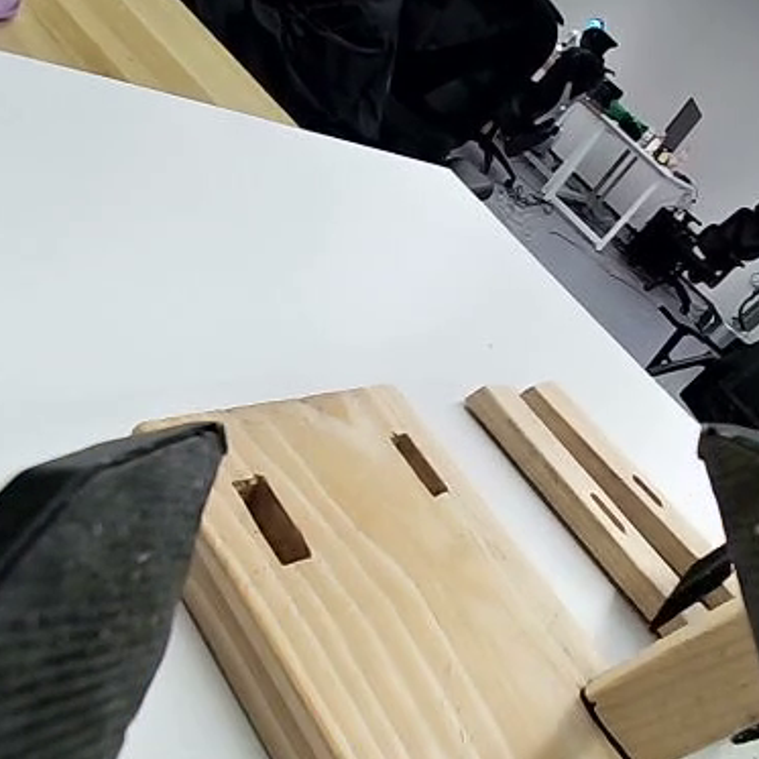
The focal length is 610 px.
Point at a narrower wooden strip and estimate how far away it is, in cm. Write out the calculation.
Position in the image: (633, 564)
Endpoints: (481, 392), (662, 598)
Span in the image = √((662 − 481)² + (598 − 392)²) = 274 px
True span ≈ 16.2 cm
Depth = focal length × true span / span in the image = 610 × 16.2 / 274 = 36.1 cm
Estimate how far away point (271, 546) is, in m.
0.227
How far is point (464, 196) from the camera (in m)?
0.763
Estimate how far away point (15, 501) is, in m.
0.061
